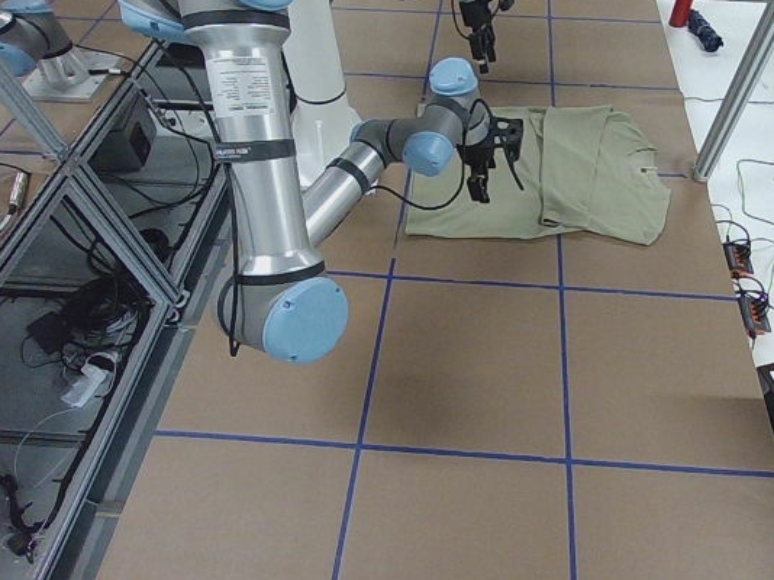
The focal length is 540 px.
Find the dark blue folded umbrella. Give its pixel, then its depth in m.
(700, 28), 2.017 m
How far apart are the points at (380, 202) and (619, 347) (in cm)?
69.6
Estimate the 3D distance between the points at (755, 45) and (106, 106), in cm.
181.5
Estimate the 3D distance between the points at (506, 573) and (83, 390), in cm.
167.6
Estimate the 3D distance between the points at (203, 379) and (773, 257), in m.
1.417
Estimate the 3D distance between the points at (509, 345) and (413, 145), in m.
0.481
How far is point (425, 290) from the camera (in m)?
1.227
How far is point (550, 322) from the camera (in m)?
1.181
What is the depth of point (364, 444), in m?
1.023
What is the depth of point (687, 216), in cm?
136.1
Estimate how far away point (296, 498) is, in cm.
96.4
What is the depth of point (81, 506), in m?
1.679
